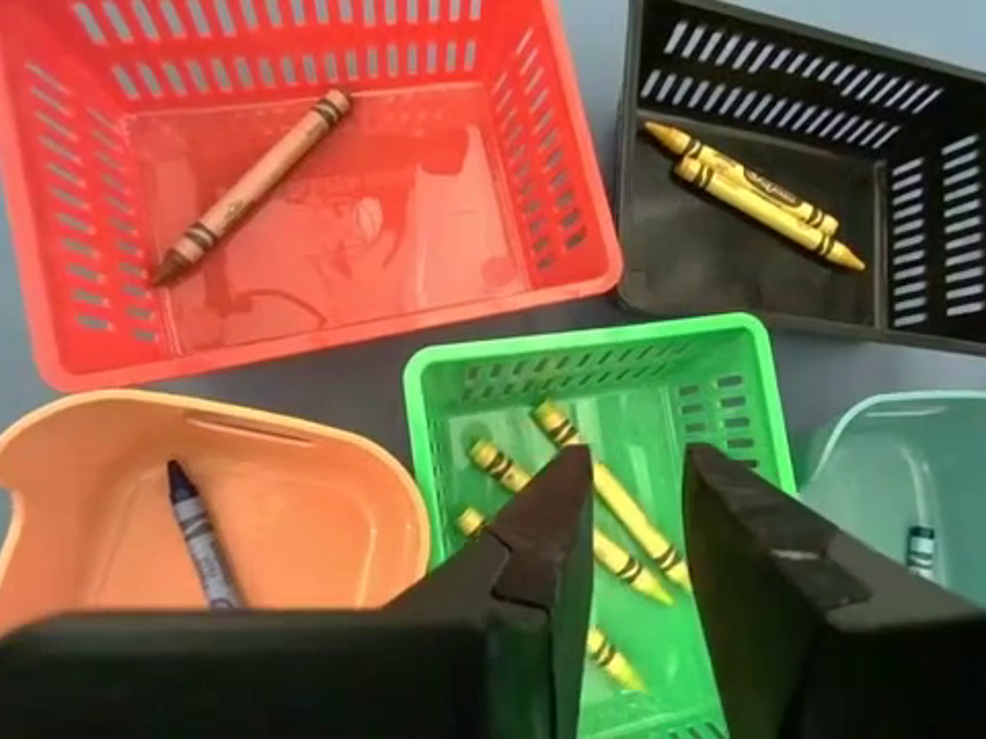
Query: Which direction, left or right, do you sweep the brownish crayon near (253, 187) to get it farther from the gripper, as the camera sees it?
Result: left
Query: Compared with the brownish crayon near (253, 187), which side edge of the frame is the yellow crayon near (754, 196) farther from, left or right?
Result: left
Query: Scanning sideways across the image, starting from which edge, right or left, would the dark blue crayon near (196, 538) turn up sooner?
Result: left
